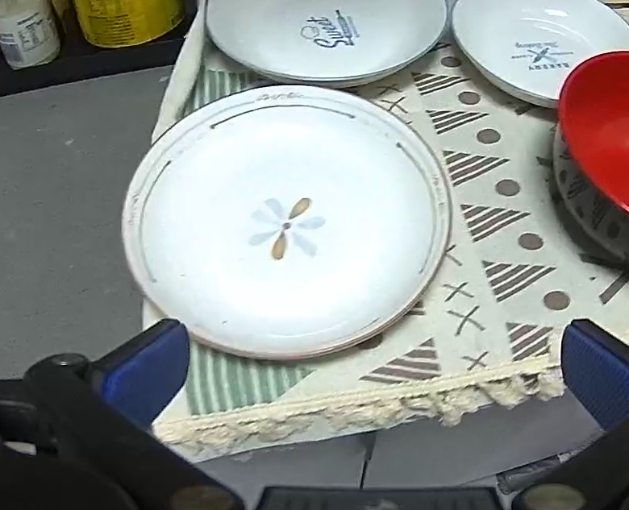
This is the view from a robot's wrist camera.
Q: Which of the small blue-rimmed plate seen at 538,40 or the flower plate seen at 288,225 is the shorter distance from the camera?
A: the flower plate
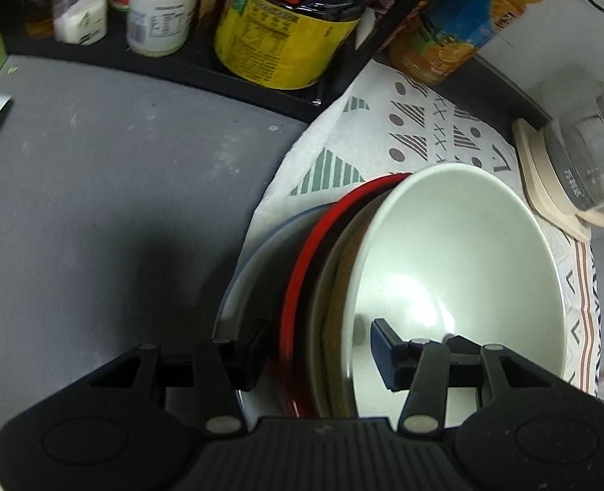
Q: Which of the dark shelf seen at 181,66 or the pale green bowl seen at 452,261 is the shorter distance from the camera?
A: the pale green bowl
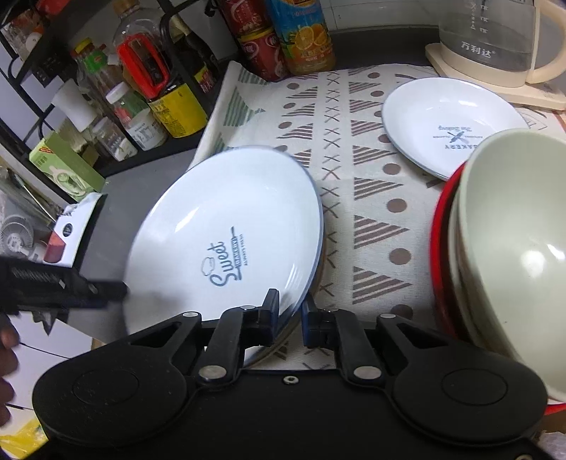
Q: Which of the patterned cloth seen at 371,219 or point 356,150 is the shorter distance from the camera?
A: the patterned cloth seen at 371,219
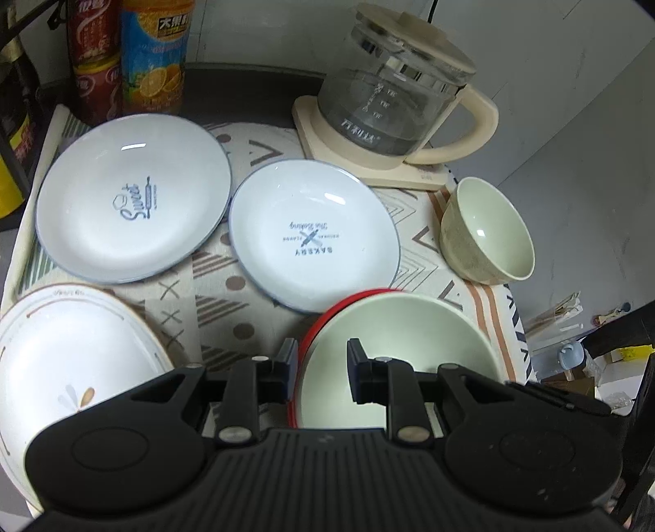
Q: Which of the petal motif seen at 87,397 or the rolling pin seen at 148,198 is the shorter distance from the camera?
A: the petal motif
